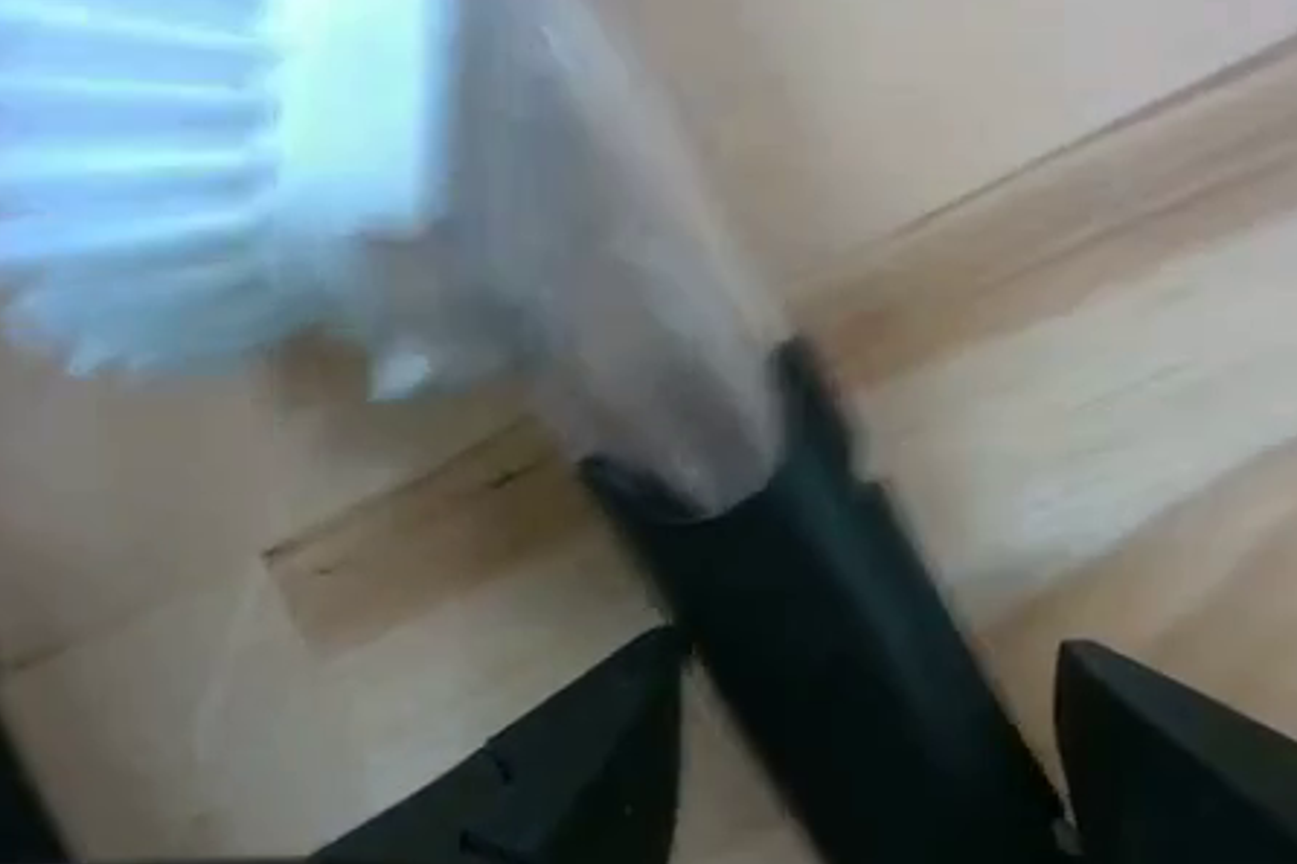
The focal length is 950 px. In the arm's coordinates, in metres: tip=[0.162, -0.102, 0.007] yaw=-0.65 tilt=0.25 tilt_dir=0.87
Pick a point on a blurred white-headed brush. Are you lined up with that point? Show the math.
Blurred white-headed brush: at (202, 181)
Going straight down, the gripper lands at: (880, 674)
Gap right in the picture ≈ -0.063 m
Gap up in the picture ≈ 0.051 m
Picture right, in the arm's axes = (cos(yaw), sin(yaw)) = (cos(-0.65), sin(-0.65)) = (0.796, -0.605)
Picture up, in the arm's axes = (-sin(yaw), cos(yaw)) = (0.605, 0.796)
Move = gap right * picture right + gap up * picture up = -0.063 * (0.796, -0.605) + 0.051 * (0.605, 0.796) = (-0.019, 0.079) m
New position = tip + move = (0.162, -0.102) + (-0.019, 0.079) = (0.143, -0.023) m
Length of the move = sqrt((-0.019)^2 + 0.079^2) = 0.081 m
Lined up (within 0.02 m)? 0.081 >= 0.02, so no
